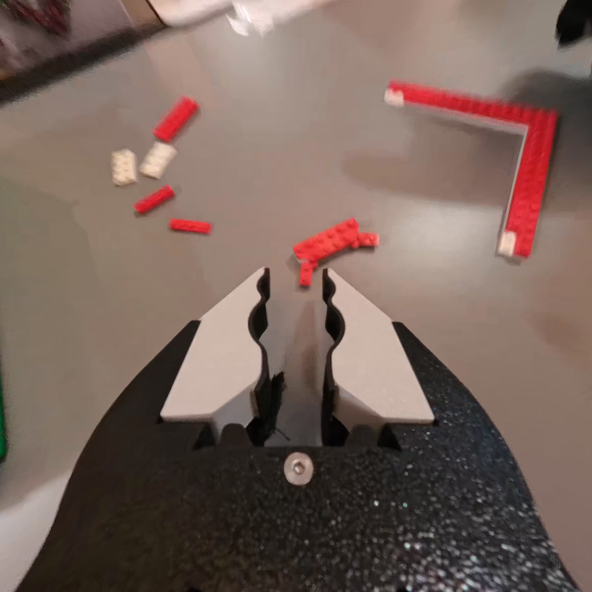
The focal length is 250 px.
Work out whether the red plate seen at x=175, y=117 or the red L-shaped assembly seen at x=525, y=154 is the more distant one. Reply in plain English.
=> Given the red plate seen at x=175, y=117 and the red L-shaped assembly seen at x=525, y=154, the farther one from the lens is the red plate.
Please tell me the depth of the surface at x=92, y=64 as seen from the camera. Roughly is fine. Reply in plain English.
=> Measured from the camera, the surface at x=92, y=64 is 0.27 m away.
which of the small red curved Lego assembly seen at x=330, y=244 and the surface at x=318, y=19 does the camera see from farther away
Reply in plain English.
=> Seen from the camera, of the small red curved Lego assembly seen at x=330, y=244 and the surface at x=318, y=19 the further one is the surface at x=318, y=19.
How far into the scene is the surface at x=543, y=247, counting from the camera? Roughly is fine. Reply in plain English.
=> The estimated depth of the surface at x=543, y=247 from the camera is 0.17 m.
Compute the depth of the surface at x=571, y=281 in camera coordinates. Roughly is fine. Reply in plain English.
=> The distance from the camera to the surface at x=571, y=281 is 0.16 m.
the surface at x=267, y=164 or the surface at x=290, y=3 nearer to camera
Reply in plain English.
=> Measured from the camera, the closer of the surface at x=267, y=164 and the surface at x=290, y=3 is the surface at x=267, y=164.
